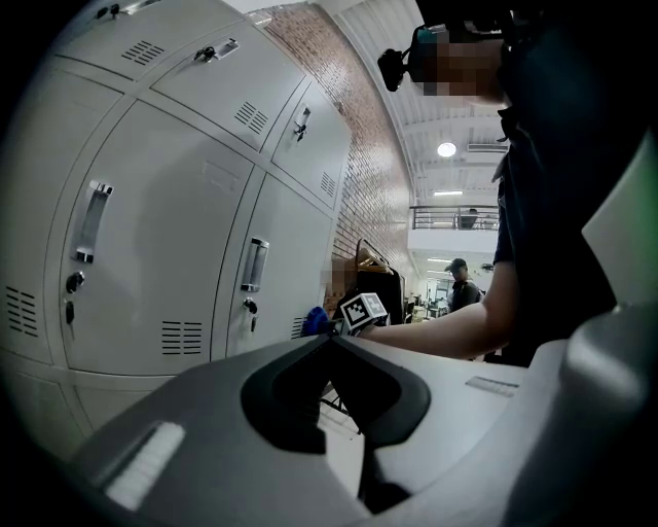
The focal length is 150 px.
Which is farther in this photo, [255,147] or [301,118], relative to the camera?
[301,118]

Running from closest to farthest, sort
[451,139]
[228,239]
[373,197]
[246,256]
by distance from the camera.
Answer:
1. [228,239]
2. [246,256]
3. [373,197]
4. [451,139]

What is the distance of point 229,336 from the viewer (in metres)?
0.254

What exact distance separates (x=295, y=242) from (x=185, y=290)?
0.257 metres

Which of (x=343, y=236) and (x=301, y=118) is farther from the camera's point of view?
(x=343, y=236)

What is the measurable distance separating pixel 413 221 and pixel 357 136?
373.5cm

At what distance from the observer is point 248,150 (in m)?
0.254

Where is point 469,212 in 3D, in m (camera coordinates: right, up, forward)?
(4.396, 1.558, 3.773)

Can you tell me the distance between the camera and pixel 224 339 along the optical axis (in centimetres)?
24.5

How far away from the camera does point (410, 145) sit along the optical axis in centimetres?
348.6

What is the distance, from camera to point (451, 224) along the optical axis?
4019 millimetres

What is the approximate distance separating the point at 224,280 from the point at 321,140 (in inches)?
19.70

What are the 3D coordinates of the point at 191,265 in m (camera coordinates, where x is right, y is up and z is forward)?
(-0.219, -0.005, 0.200)

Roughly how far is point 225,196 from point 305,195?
213mm

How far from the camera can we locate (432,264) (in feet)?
13.461

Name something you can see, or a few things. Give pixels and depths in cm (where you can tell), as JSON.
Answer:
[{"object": "doors", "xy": [165, 256]}, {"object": "person", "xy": [461, 282]}, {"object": "cloth", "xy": [314, 321], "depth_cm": 42.3}]

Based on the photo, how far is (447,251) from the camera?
11.989ft

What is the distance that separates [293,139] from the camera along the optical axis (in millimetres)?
343
